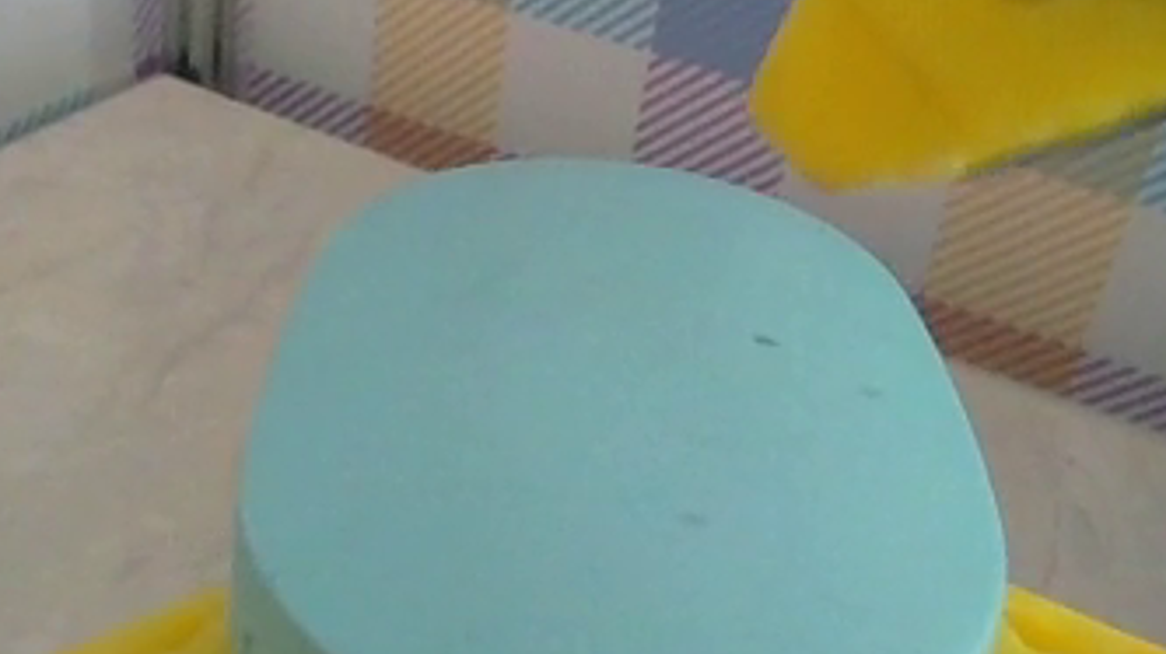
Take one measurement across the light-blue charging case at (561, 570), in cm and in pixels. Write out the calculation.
Real size ≈ 3.5 cm
Edges: (236, 570), (1003, 570)
Size in the image = 1003 - 236 = 767 px
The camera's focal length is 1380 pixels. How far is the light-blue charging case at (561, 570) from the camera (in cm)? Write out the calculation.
Distance from the camera = focal length · real size / size in the image = 1380 · 3.5 / 767 = 6.3 cm
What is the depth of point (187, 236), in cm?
66.5
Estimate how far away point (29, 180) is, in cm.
69.1
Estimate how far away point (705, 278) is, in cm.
8.0
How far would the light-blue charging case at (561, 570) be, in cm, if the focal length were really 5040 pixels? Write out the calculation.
Distance from the camera = focal length · real size / size in the image = 5040 · 3.5 / 767 = 23.0 cm
